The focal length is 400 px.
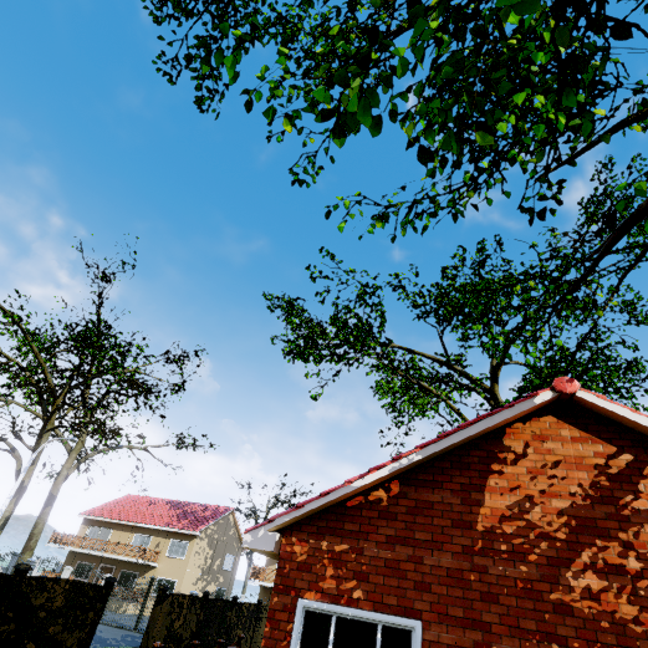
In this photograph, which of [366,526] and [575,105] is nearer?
[575,105]

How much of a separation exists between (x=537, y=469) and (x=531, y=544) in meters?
1.23

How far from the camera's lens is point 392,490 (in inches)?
282

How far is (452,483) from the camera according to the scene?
6986 mm

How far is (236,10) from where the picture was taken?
7.03 m

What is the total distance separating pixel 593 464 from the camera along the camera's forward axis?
6.61m

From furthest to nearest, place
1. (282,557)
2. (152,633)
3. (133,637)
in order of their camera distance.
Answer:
(133,637)
(152,633)
(282,557)

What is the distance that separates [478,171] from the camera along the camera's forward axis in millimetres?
6179

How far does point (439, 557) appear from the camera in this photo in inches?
249

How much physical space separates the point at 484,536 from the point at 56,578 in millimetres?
10074

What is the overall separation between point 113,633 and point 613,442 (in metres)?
26.4

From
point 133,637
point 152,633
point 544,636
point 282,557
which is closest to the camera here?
point 544,636

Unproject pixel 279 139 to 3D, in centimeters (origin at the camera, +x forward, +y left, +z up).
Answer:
(1093, 119, 489)

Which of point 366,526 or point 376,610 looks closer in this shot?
point 376,610

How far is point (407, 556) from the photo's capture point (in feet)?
21.2

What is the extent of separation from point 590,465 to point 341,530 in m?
4.43

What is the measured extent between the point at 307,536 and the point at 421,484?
88.9 inches

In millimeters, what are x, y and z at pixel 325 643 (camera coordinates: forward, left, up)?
(6037, -25, -5047)

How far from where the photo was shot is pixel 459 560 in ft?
20.5

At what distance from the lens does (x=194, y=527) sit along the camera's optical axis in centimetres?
3580

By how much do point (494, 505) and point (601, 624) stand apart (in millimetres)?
1965

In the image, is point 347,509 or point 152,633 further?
point 152,633

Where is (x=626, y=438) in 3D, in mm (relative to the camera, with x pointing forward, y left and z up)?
(6735, -5245, -2005)
